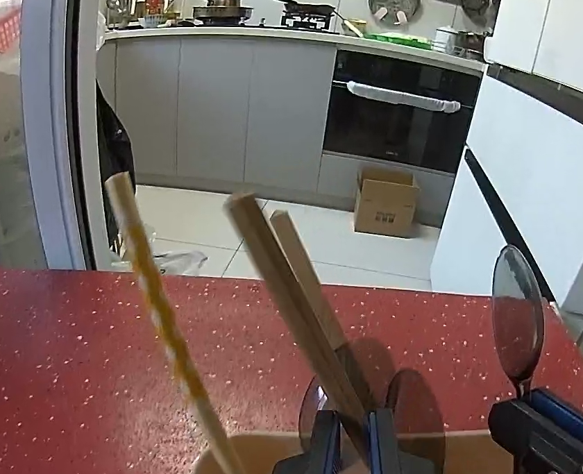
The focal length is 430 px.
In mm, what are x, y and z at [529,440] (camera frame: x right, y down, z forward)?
(77, 65, 113)

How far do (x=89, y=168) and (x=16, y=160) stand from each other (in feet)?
0.781

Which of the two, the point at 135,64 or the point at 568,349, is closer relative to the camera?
the point at 568,349

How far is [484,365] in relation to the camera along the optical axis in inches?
14.16

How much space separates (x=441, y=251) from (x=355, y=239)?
1.460 feet

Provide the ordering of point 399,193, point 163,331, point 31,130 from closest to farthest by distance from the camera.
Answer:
point 163,331, point 31,130, point 399,193

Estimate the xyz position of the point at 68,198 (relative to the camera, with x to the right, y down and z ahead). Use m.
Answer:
(-0.259, -0.054, 0.450)

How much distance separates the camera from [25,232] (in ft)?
2.028

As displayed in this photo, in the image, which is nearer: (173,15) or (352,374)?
(352,374)

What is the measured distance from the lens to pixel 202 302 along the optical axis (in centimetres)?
42.2

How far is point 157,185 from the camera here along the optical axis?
207.0 cm

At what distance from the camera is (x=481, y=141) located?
3.509 feet

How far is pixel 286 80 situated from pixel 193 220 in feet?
2.270

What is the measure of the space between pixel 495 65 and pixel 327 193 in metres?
1.010

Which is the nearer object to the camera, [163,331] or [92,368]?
[163,331]

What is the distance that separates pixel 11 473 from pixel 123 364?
138mm

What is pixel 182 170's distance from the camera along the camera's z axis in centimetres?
200.1

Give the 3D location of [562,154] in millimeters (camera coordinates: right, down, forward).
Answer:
(408, -146, 561)

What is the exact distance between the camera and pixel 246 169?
1.940m

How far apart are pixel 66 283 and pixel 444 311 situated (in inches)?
16.54

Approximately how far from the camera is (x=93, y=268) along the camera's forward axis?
1.705ft

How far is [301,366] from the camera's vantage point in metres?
0.353

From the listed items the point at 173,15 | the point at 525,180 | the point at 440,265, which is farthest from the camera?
the point at 173,15
